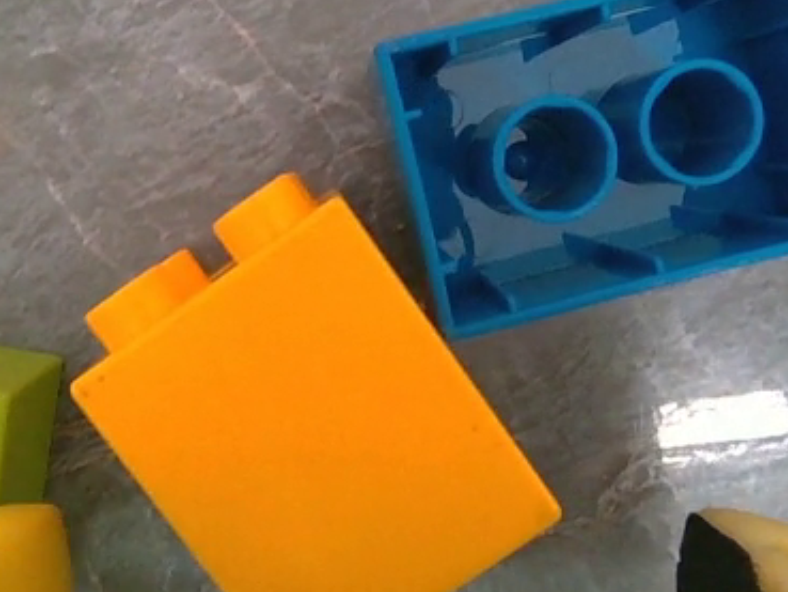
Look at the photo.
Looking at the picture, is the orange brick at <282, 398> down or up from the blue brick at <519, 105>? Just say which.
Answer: down
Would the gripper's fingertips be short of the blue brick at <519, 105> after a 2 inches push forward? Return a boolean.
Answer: false
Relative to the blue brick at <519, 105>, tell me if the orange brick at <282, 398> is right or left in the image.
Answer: left
